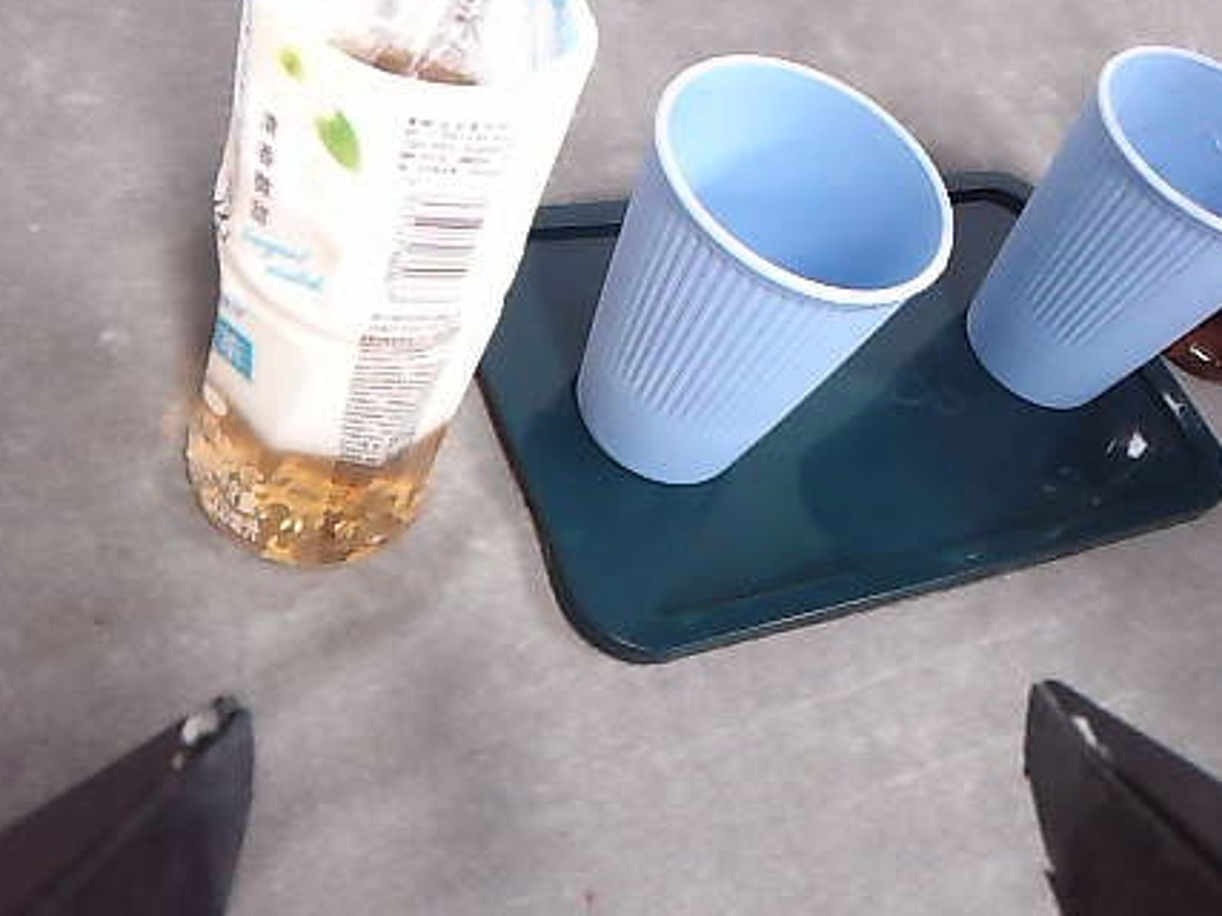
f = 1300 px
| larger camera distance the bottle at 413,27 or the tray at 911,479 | the tray |
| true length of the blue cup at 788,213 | 4.6 inches |
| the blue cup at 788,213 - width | 2.8 inches |
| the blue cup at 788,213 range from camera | 14.9 inches |
